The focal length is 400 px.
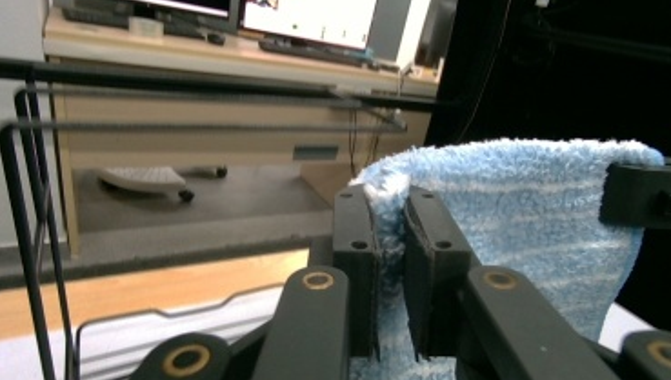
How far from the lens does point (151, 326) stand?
0.395 metres

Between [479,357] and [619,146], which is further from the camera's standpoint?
[619,146]

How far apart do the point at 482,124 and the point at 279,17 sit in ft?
3.154

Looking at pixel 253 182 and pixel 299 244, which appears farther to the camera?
pixel 253 182

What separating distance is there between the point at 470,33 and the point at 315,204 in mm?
1093

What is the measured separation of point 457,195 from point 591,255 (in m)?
0.079

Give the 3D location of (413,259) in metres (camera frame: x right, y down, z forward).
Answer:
(0.017, 0.015, 0.086)

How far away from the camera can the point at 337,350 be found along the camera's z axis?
0.175 ft

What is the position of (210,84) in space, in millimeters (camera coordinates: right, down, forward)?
(-324, -273, 1023)

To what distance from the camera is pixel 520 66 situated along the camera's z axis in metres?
1.478

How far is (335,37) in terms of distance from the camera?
5.975 feet

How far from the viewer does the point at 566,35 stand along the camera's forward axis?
1314mm

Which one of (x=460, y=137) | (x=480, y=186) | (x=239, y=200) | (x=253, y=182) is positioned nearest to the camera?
(x=480, y=186)

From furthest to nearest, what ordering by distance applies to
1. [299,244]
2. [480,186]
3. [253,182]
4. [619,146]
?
[253,182]
[299,244]
[619,146]
[480,186]

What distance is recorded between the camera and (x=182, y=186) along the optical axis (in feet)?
5.904

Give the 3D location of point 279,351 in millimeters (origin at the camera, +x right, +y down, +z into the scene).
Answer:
(-8, 22, 53)

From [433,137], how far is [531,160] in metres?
1.509

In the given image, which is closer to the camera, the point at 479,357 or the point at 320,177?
the point at 479,357

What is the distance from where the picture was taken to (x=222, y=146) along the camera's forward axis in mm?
1476

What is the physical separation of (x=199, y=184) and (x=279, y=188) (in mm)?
417

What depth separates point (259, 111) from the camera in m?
1.488

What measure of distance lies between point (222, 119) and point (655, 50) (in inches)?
53.62

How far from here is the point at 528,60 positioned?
1.457 metres
